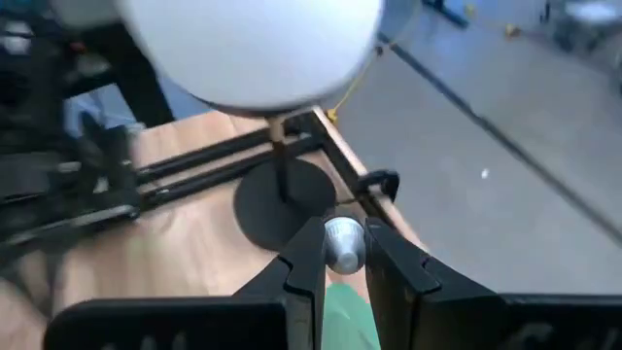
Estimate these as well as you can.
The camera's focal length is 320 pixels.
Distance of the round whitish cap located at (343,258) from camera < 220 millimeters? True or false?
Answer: True
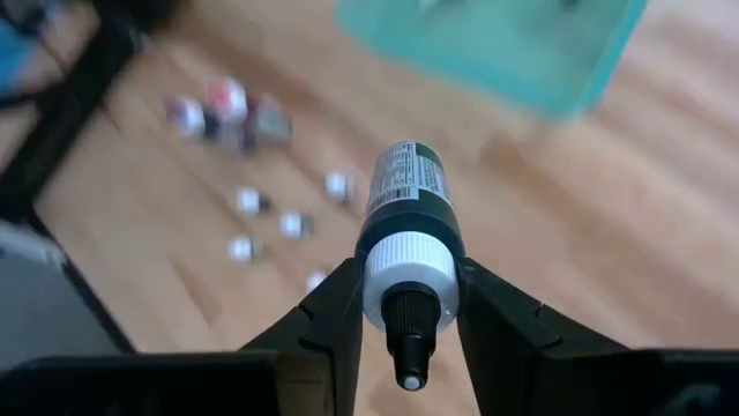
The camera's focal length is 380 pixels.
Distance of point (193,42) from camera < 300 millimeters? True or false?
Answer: False
